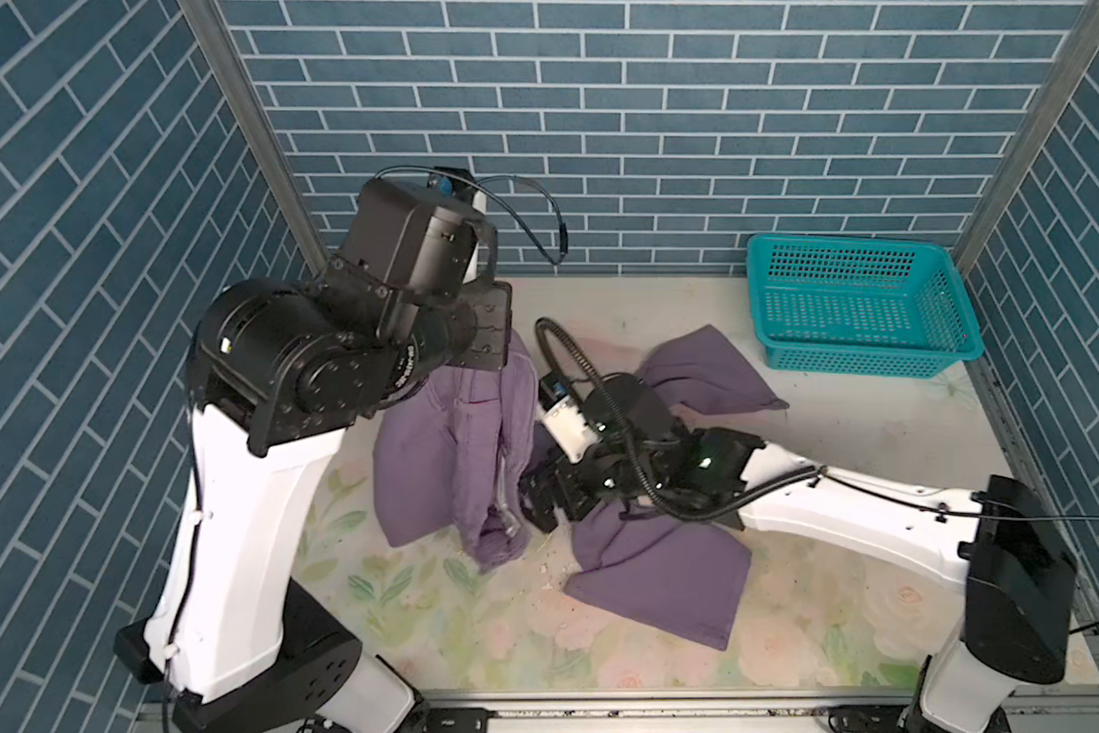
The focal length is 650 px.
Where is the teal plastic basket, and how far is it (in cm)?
(820, 306), 118.9 cm
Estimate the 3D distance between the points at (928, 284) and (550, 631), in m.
0.856
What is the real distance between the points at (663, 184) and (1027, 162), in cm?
58.4
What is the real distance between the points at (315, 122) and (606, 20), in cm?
48.1
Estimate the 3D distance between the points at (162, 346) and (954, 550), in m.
0.885
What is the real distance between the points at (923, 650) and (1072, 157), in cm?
72.5
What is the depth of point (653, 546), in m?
0.862
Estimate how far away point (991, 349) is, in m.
1.170
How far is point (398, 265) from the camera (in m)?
0.365
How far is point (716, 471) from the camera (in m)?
0.573
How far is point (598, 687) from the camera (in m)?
0.798
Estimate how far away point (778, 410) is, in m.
1.031
